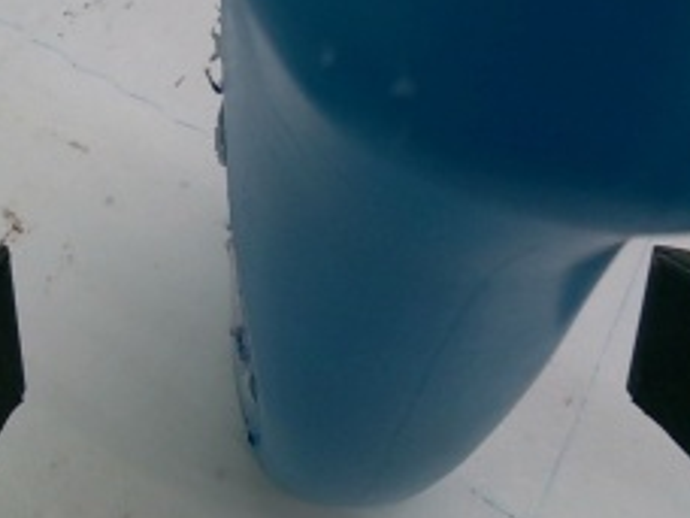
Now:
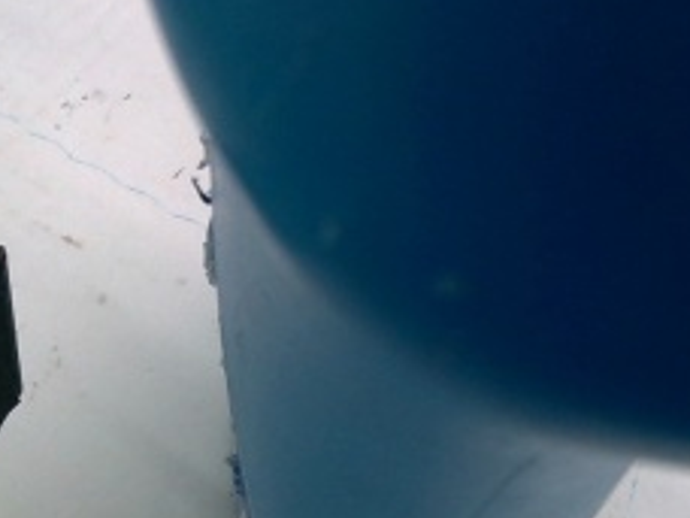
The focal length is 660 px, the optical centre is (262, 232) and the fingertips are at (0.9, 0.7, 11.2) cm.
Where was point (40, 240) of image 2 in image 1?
[48, 146]
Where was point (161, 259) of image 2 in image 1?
[165, 163]
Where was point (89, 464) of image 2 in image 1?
[102, 348]
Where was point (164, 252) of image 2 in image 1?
[168, 157]
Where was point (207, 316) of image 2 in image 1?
[209, 216]
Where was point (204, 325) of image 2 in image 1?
[206, 222]
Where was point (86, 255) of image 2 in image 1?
[92, 160]
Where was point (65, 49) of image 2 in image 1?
out of view
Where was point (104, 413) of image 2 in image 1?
[114, 305]
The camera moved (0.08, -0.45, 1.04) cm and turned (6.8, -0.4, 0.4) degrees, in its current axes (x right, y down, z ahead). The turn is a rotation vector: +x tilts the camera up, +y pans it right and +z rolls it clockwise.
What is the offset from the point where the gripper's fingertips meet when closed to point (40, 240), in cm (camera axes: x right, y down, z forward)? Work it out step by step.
In image 1: (48, 146)
Lens distortion: small, but the shift is too small to rely on once the turn is undone
Depth ≈ 19.5 cm
Right of the camera = (x - centre x) * depth / focal length = (40 - 262) * 19.5 / 660 = -6.6 cm
Down from the camera = (y - centre y) * depth / focal length = (240 - 232) * 19.5 / 660 = 0.2 cm
From the fingertips = (right, down, depth) - fingertips = (-6.6, 0.2, 19.5) - (0.9, 0.7, 11.2) = (-7.5, -0.5, 8.3) cm
Would closing now pinch that exact spot? no
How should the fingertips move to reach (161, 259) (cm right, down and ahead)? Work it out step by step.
In image 1: (165, 163)
Lens distortion: small
Corrected for the turn = (165, 163) rotated by (-6.8, 0.4, -0.4) degrees = (170, 242)
Disparity in y = 242 - 259 = -17 px
Pixels from centre = 242 - 232 = 10 px
Depth = (focal length * move down - pixels from centre * move ahead) / disparity = (660 * (-0.45) - 10 * 1.04) / (-17) = (-297 - 10.4) / (-17) = -307.4 / (-17) = 18.1 cm
Right of the camera = (x - centre x) * depth / focal length = (161 - 262) * 18.1 / 660 = -2.8 cm
Down from the camera = (y - centre y) * depth / focal length = (259 - 232) * 18.1 / 660 = 0.7 cm
From the fingertips = (right, down, depth) - fingertips = (-2.8, 0.7, 18.1) - (0.9, 0.7, 11.2) = (-3.7, 0.0, 6.9) cm
Would closing now pinch that exact spot? no
